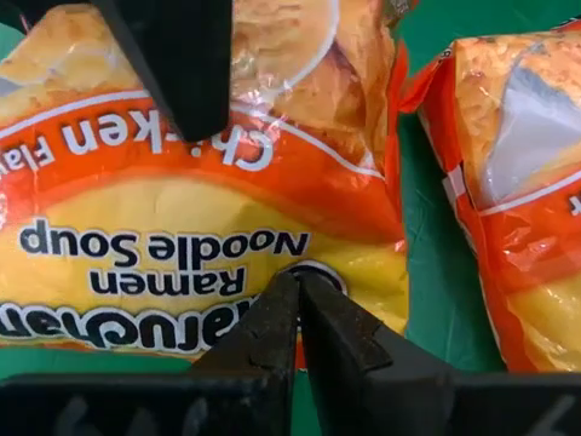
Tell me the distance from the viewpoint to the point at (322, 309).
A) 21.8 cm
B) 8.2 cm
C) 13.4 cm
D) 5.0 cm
B
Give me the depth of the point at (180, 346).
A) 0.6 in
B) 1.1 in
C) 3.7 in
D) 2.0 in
C
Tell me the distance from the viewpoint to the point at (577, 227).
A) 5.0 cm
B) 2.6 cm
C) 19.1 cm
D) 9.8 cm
D
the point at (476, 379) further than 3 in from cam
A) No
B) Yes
A
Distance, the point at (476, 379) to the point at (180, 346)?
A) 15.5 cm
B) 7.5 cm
B
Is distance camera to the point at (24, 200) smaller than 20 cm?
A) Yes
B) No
A
